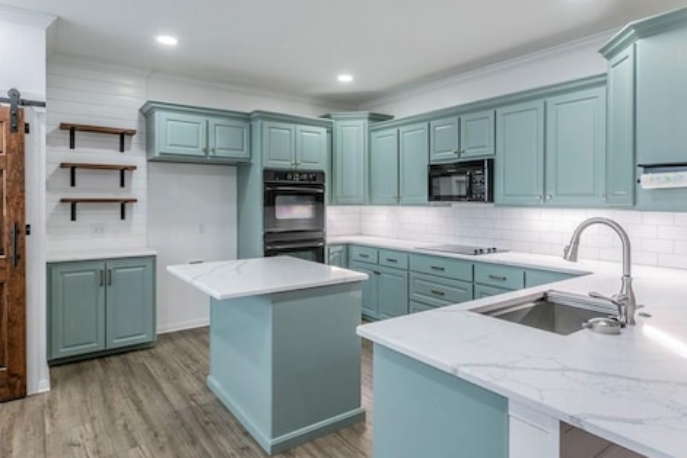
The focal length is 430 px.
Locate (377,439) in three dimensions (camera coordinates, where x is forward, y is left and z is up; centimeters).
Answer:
(167, -13, -77)

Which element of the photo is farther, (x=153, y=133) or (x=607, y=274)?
(x=153, y=133)

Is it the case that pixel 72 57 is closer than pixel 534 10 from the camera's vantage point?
No

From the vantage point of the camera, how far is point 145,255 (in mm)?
4134

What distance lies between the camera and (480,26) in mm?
3239

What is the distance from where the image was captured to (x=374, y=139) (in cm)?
522

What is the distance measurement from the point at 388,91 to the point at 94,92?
10.5ft

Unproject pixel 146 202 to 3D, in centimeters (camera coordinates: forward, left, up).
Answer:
(455, 201, 29)

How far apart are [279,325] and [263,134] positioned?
2.65 meters

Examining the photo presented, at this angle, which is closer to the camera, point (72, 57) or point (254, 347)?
point (254, 347)

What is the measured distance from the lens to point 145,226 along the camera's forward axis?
14.9ft

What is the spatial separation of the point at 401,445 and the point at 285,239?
338 cm

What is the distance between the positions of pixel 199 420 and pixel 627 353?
99.8 inches

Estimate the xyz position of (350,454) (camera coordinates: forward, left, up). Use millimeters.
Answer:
(2498, -48, -1235)

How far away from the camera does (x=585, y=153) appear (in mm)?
3267

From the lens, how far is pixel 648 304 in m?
1.96

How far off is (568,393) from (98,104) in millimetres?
4630

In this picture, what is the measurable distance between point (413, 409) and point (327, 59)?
3.39 meters

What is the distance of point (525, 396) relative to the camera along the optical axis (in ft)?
3.48

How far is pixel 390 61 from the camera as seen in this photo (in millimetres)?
4140

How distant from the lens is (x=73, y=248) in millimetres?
4203

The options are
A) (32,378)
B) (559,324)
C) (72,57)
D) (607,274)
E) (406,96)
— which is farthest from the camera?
(406,96)

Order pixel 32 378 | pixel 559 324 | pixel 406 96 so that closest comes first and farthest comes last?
pixel 559 324
pixel 32 378
pixel 406 96
